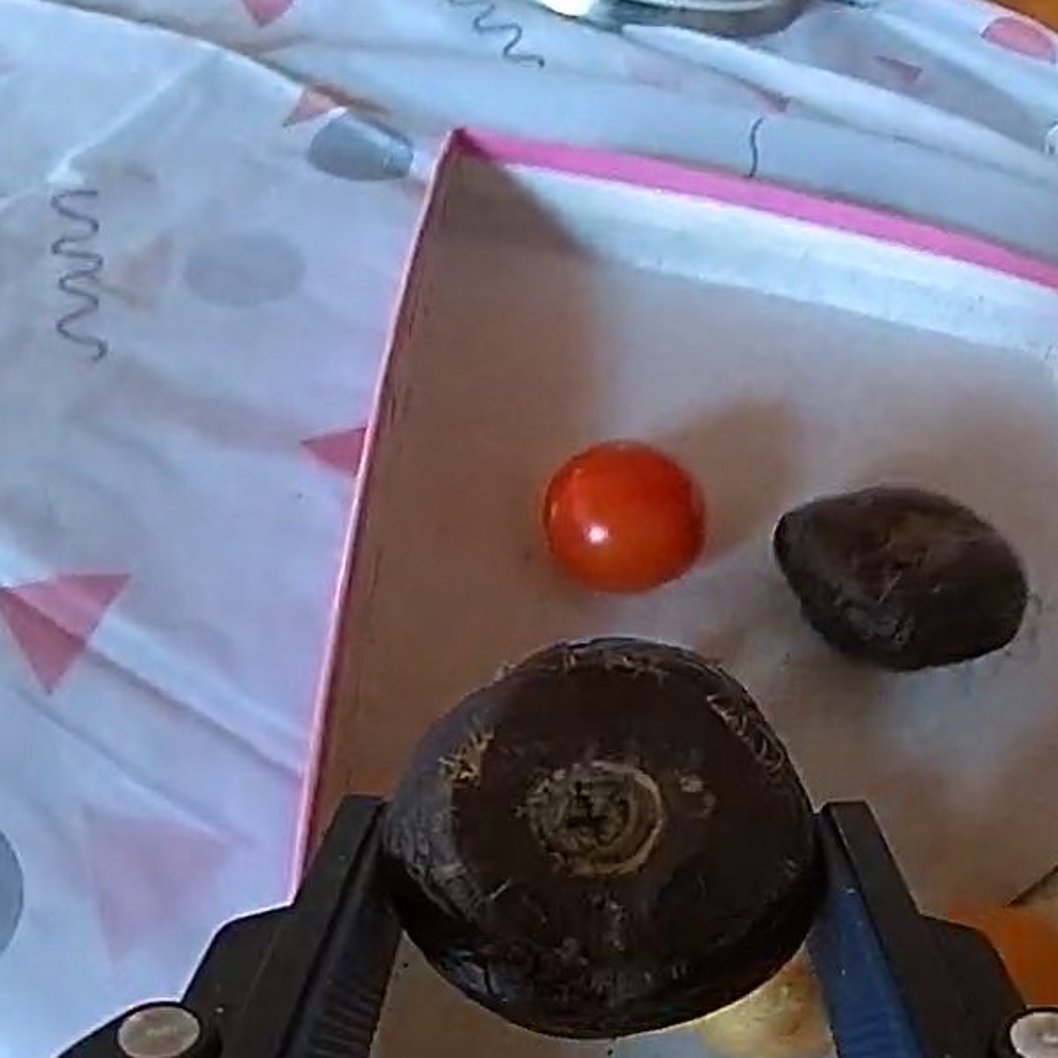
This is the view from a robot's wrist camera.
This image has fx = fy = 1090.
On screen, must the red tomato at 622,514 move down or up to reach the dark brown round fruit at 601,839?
Down
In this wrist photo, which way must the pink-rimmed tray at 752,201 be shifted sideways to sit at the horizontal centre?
Left
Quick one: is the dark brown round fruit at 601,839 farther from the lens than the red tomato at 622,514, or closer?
Closer
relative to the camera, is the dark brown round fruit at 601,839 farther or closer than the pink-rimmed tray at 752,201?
Closer
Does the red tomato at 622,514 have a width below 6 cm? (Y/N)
Y
